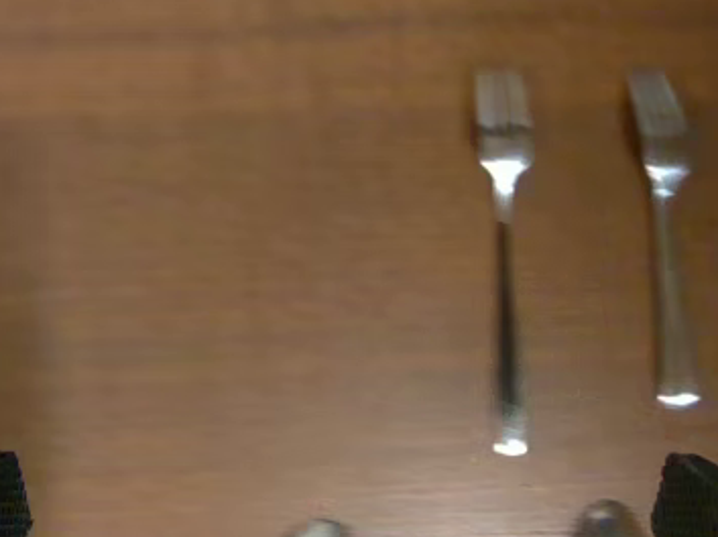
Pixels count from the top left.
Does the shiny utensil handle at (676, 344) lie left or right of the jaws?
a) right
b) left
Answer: a) right
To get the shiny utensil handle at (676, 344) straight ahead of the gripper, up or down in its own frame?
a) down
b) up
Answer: a) down
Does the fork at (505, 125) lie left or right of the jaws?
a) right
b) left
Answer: a) right
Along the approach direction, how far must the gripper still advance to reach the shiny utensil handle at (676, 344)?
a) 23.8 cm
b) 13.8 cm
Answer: a) 23.8 cm
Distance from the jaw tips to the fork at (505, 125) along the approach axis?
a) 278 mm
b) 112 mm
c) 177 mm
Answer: a) 278 mm
